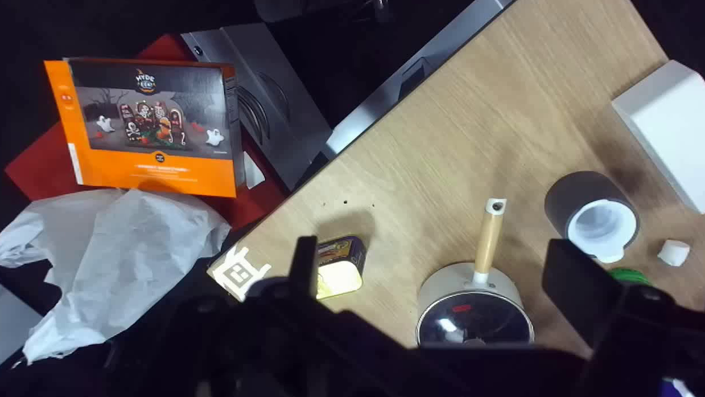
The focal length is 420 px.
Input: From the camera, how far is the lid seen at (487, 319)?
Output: I'd estimate 594 millimeters.
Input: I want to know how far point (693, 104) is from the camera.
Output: Somewhere near 467 millimeters.
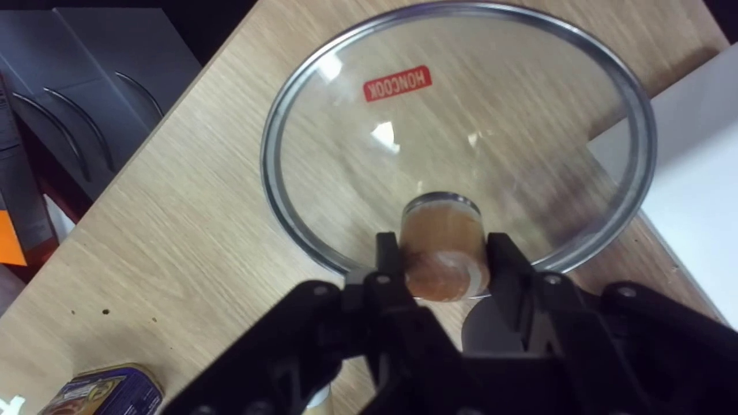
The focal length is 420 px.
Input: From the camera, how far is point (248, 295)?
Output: I'd estimate 333 millimeters.
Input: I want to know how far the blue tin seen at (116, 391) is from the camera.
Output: Somewhere near 359 millimeters.
